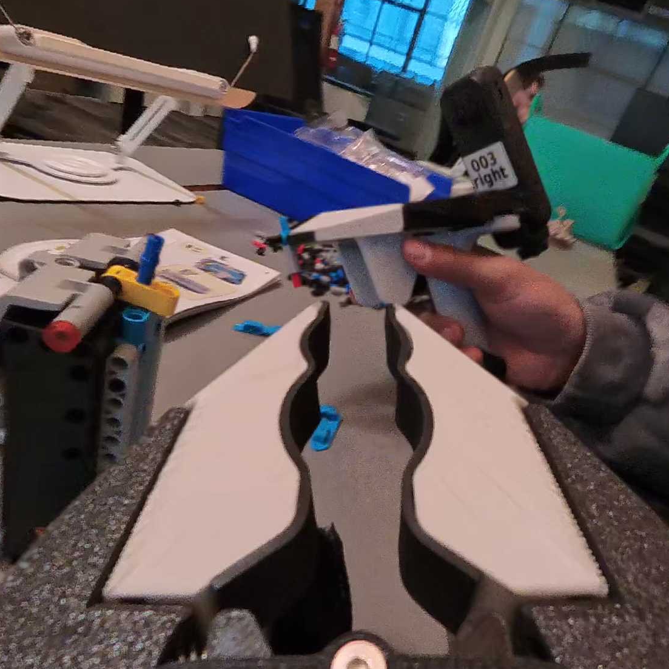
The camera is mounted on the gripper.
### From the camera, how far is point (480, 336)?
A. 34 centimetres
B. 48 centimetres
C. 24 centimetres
A. 34 centimetres

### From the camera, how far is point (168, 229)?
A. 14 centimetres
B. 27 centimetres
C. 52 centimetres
C. 52 centimetres

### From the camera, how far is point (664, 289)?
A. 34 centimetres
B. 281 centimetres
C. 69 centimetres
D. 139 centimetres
D. 139 centimetres

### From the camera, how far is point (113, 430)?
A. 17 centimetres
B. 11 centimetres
A. 17 centimetres

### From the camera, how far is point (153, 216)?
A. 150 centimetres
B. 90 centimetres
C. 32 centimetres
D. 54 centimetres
D. 54 centimetres

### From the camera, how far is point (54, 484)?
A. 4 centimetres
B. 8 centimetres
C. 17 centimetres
C. 17 centimetres

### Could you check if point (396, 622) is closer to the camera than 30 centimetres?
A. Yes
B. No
A. Yes

